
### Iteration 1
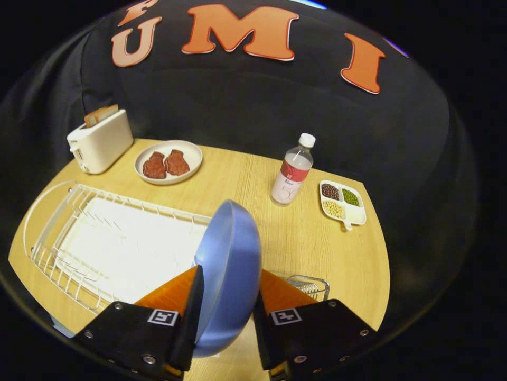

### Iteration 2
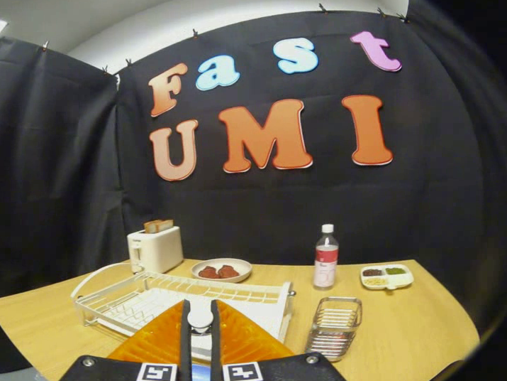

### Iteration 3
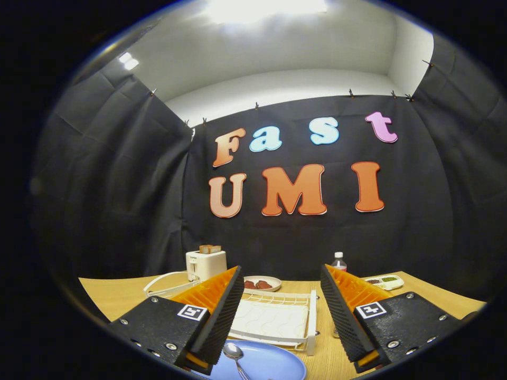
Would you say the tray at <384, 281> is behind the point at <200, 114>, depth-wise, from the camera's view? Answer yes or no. no
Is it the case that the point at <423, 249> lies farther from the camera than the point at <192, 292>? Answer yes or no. yes
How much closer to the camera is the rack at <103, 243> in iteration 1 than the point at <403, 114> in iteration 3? 500 millimetres
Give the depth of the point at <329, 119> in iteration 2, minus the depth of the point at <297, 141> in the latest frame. -187 millimetres
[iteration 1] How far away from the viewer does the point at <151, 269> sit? 231 millimetres
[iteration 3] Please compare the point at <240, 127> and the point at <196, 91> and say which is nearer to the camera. the point at <240, 127>
